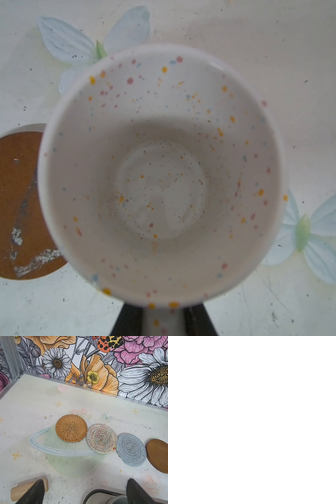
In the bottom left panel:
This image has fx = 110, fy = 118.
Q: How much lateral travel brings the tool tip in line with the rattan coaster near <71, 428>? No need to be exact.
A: 2 in left.
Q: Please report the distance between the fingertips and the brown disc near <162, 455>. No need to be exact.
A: Approx. 15 in.
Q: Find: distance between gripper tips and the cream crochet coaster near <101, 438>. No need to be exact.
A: Approx. 11 in.
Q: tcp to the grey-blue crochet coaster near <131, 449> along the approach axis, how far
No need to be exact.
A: Approx. 9 in.
